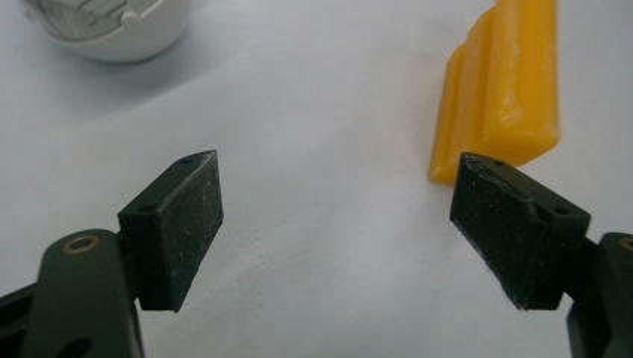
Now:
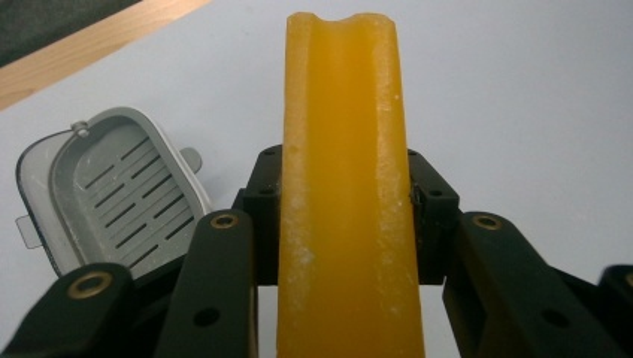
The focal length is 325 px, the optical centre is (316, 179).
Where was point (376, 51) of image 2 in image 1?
out of view
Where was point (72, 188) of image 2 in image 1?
out of view
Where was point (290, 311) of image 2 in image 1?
moved
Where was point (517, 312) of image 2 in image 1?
on the gripper
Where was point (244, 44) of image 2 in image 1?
out of view
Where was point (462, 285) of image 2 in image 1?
on the gripper
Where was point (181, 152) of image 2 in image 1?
out of view
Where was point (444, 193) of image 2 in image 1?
on the gripper
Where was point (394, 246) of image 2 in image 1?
moved
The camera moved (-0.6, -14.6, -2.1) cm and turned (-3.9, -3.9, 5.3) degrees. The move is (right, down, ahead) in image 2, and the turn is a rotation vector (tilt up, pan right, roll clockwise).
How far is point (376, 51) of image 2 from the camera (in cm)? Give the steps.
In image 1: out of view, so can't triangulate
Depth ≈ 9.3 cm
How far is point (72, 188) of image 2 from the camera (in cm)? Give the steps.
In image 1: out of view, so can't triangulate
Depth ≈ 21.6 cm
